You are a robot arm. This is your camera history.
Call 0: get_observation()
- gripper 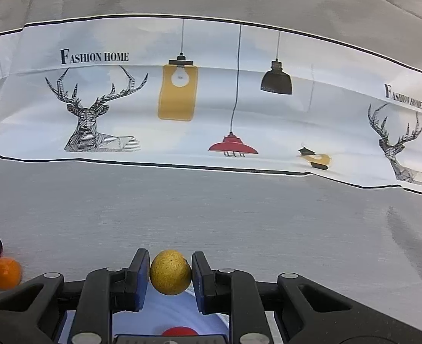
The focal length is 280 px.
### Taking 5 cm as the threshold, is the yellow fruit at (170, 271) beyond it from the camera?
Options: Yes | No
Yes

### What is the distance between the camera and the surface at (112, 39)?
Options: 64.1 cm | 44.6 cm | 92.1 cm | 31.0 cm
44.6 cm

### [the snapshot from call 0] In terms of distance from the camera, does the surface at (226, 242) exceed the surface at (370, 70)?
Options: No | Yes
No

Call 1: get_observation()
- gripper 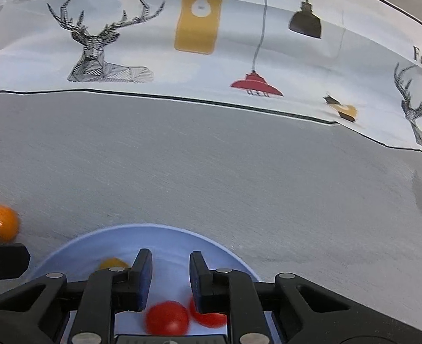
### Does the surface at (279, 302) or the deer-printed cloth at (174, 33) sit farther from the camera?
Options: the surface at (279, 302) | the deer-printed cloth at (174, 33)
the deer-printed cloth at (174, 33)

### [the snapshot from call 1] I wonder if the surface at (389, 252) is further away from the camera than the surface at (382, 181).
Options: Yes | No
No

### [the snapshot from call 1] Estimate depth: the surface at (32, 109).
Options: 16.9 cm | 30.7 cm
30.7 cm

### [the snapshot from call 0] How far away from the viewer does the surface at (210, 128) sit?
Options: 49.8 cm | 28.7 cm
49.8 cm

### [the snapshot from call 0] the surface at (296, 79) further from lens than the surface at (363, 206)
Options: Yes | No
Yes

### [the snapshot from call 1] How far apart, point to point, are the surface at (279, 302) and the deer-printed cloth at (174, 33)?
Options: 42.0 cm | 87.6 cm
42.0 cm

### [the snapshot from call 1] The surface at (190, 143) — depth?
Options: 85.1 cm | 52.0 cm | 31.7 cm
31.7 cm

